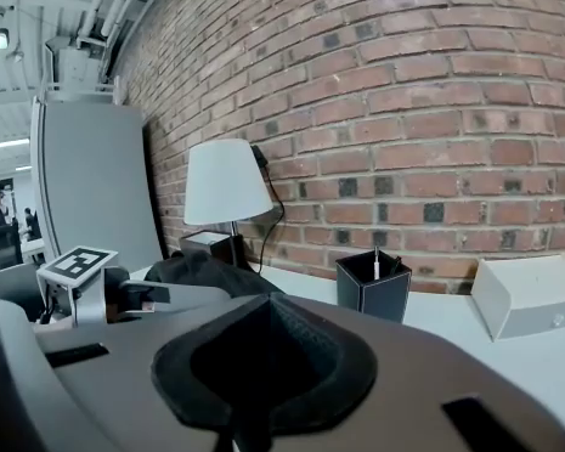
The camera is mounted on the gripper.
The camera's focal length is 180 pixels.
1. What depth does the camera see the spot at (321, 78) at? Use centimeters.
34.2
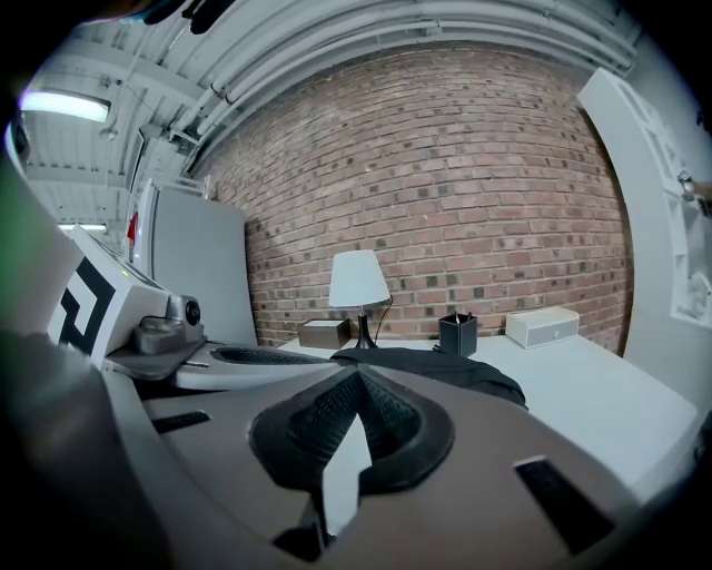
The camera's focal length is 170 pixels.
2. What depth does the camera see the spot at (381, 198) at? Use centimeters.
65.7
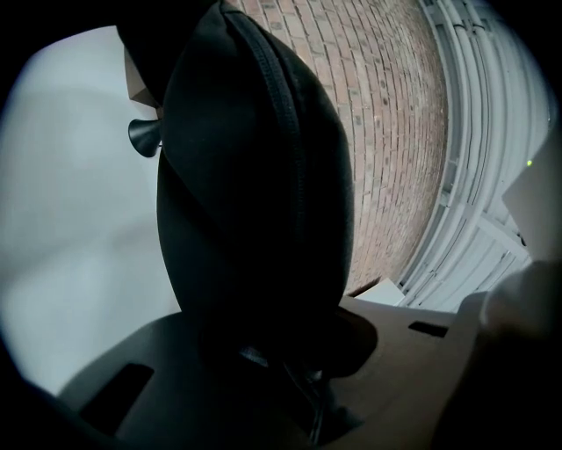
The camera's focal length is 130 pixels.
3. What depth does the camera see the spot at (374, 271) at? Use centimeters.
100.4
